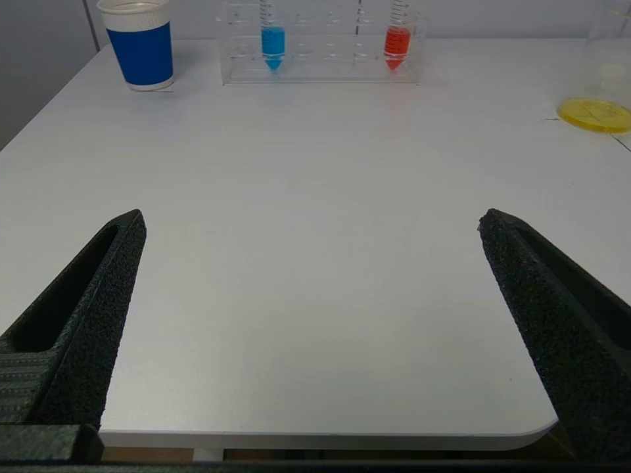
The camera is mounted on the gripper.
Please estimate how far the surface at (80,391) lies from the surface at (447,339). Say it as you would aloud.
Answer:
Twenty-two centimetres
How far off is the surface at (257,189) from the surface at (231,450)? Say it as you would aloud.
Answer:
Twenty centimetres
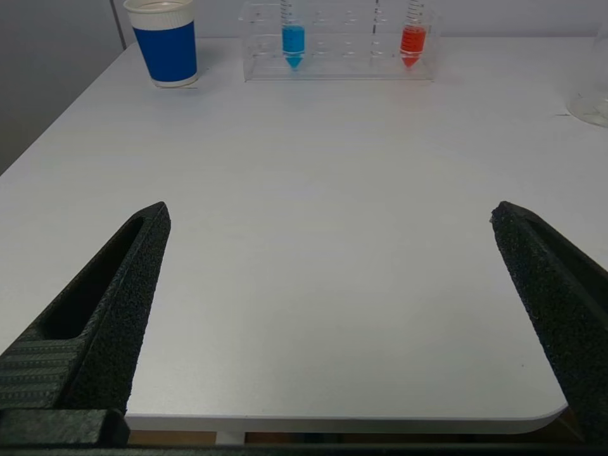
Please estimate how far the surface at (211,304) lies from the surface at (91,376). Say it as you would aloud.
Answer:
Nineteen centimetres
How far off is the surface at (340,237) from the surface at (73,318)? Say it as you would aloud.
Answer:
Twenty-four centimetres
